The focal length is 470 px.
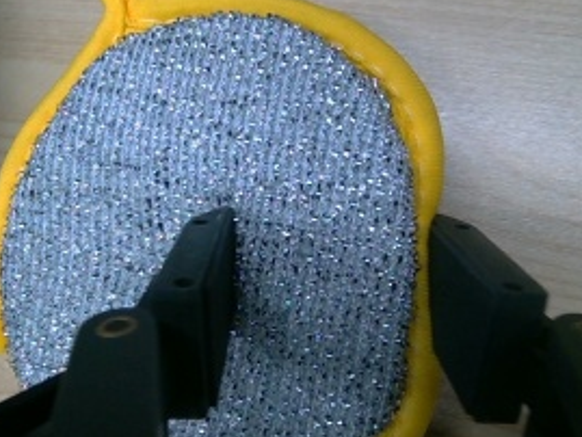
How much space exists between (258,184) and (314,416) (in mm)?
45

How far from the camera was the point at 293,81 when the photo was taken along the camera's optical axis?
0.308 ft

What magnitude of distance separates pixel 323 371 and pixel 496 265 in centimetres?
3.6

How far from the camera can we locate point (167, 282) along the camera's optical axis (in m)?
0.069

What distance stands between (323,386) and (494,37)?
0.090 m

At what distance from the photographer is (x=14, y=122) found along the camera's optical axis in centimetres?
15.1

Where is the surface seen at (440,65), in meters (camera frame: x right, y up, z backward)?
(0.036, 0.037, -0.116)

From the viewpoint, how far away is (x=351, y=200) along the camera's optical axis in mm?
88

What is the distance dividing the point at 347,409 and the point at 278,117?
0.057m

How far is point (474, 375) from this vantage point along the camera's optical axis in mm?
69

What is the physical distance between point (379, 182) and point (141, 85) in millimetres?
54

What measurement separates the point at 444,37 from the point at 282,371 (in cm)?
8.8

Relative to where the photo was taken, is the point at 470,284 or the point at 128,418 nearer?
the point at 128,418

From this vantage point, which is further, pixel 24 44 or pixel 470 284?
pixel 24 44

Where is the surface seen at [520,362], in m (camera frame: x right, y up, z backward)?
(0.033, -0.021, -0.067)

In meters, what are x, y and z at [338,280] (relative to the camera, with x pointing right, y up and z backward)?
(0.009, -0.012, -0.088)

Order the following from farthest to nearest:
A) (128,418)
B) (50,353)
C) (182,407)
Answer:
(50,353)
(182,407)
(128,418)

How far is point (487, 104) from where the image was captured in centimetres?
11.2

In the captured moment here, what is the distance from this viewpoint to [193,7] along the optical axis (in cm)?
10.5

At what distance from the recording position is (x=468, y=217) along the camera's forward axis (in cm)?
11.1

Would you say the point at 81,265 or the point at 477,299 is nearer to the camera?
the point at 477,299

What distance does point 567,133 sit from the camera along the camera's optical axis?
0.350 ft

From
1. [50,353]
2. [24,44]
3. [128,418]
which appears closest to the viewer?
[128,418]
